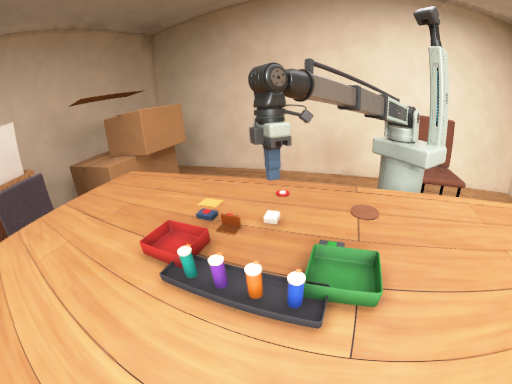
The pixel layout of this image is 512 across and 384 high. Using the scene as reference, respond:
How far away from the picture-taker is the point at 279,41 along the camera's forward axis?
8.549ft

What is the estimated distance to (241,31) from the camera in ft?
8.912

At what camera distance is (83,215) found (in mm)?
654

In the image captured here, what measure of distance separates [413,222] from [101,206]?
105.7 cm

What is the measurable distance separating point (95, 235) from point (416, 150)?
128.1 cm

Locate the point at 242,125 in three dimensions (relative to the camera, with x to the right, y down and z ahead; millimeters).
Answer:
(-212, -1043, 3350)

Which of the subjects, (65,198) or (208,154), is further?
(208,154)

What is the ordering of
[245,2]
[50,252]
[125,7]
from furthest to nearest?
[245,2]
[125,7]
[50,252]

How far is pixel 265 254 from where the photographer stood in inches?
17.40

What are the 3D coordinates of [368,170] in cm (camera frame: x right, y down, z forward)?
(161.1, -30.8, 287.1)

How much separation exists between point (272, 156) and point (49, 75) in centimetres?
346.7

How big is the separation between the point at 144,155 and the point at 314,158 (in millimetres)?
2281

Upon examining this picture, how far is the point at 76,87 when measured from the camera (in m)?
2.218

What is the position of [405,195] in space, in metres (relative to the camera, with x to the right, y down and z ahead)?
(0.506, 0.012, 0.629)

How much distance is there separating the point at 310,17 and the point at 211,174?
2.818 m

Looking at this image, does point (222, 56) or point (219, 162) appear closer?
point (222, 56)

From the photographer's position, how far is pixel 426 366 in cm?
16.3

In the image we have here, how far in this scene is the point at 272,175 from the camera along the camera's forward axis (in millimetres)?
504

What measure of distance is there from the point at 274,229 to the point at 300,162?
282.8 centimetres

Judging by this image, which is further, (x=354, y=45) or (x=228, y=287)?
(x=354, y=45)

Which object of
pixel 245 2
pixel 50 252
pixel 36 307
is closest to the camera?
pixel 36 307

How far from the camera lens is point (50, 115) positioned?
6.364 feet

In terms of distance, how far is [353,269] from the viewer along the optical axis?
367 mm
